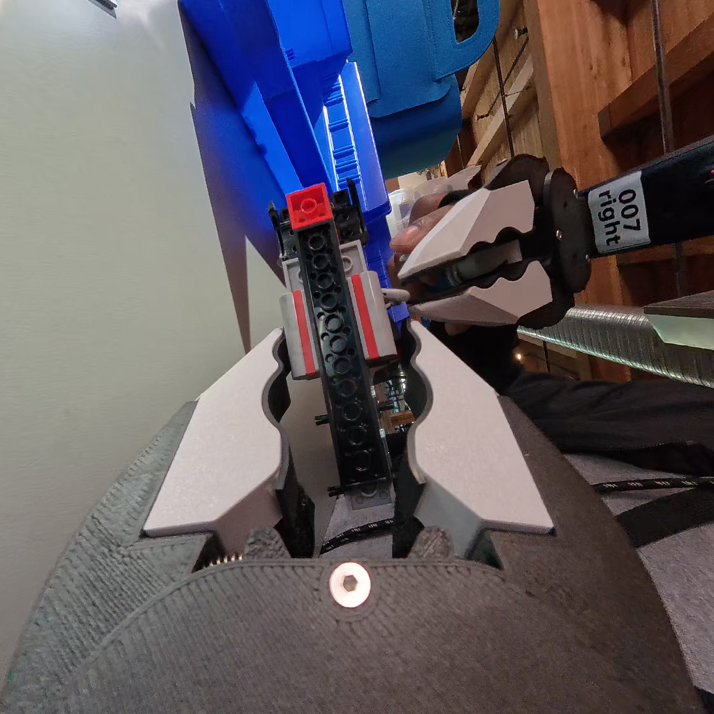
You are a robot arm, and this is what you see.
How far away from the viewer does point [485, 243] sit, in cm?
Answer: ~15.3 cm
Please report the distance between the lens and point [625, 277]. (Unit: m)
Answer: ~3.487 m
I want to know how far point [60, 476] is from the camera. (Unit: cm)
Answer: ~7.6 cm
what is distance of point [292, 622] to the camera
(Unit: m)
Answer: ~0.046 m
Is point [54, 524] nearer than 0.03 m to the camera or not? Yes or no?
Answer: No
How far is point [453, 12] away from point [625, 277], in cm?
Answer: ~479.6 cm
